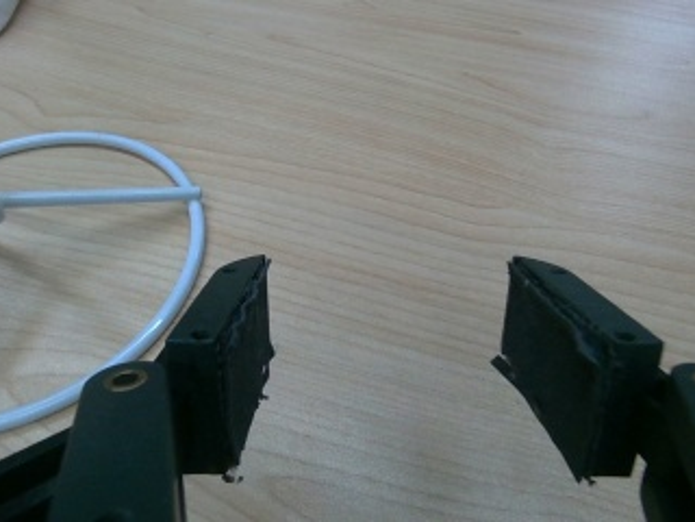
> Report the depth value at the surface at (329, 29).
It's 11.1 inches away.
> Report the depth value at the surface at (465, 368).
It's 6.0 inches away.
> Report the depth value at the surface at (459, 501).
It's 5.1 inches away.
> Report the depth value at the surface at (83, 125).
It's 8.8 inches away.
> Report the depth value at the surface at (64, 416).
It's 5.5 inches away.
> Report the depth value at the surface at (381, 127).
It's 8.9 inches away.
